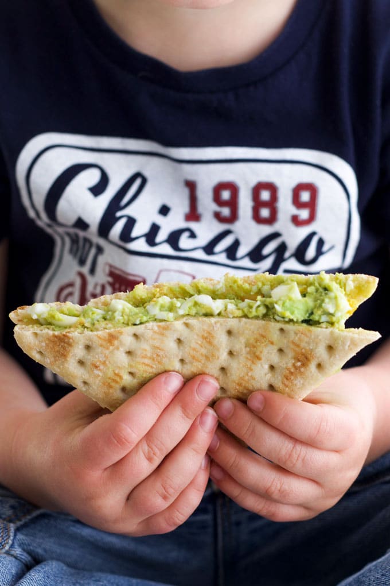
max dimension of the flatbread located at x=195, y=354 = 15.1 centimetres
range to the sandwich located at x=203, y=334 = 39.6 centimetres
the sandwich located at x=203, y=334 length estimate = 15.5 centimetres
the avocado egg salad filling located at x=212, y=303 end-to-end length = 14.8 centimetres
